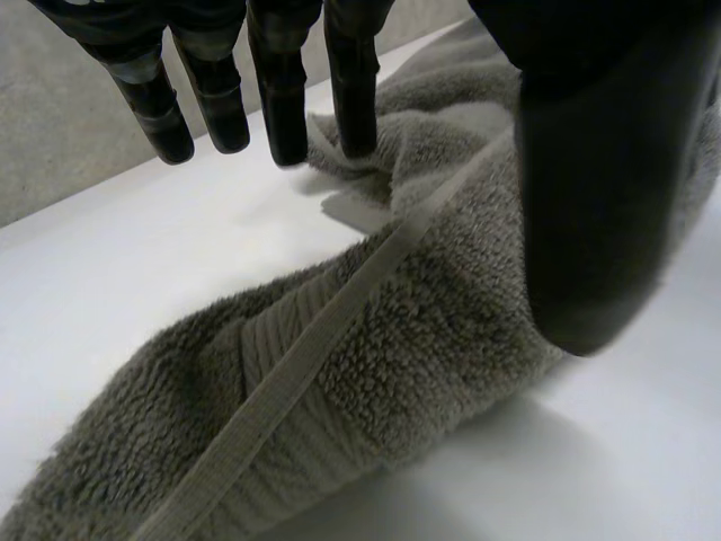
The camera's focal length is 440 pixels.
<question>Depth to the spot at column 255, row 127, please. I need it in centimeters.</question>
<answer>59.8</answer>
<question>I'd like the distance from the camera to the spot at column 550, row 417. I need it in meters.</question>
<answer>0.187</answer>
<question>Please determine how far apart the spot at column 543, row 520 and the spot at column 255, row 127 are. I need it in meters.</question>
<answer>0.566</answer>
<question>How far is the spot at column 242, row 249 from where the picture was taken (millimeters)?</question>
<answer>323</answer>
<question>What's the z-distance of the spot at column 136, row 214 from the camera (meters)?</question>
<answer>0.436</answer>
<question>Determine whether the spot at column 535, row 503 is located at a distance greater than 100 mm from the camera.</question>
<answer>Yes</answer>
